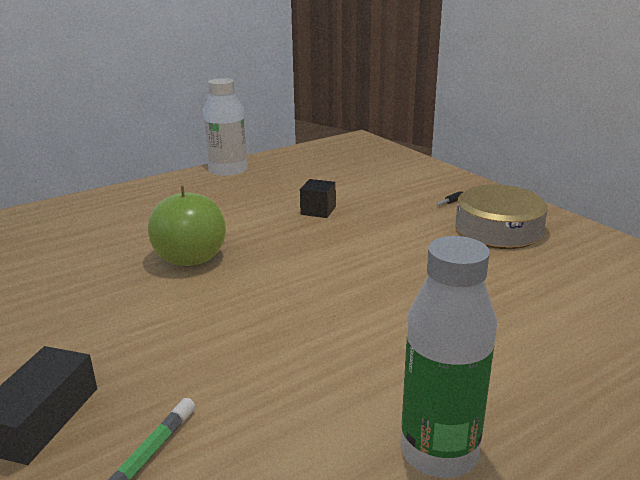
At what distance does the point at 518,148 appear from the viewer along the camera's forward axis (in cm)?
91.0

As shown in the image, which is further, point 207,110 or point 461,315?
point 207,110

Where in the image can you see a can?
[501, 216]

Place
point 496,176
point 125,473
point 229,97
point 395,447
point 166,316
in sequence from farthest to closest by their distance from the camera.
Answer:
1. point 496,176
2. point 229,97
3. point 166,316
4. point 395,447
5. point 125,473

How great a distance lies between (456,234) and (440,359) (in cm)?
32.4

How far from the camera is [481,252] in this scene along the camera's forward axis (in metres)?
0.314

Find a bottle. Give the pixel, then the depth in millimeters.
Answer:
(224, 129), 758 millimeters

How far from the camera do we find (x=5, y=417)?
36.4cm

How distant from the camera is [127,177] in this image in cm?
99.2

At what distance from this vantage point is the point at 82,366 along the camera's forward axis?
1.343 feet

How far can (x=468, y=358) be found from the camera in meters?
0.320

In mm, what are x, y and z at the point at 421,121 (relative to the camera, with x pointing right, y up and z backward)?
(598, 698, -3743)

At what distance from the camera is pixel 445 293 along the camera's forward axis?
12.39 inches

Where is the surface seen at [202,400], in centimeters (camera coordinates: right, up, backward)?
(-7.7, -10.5, -41.7)

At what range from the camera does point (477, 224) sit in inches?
23.56

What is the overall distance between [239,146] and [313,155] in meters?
0.114

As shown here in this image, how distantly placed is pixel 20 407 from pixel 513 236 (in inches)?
16.91

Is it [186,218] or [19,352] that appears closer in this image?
[19,352]

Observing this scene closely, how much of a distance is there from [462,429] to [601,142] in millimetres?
579
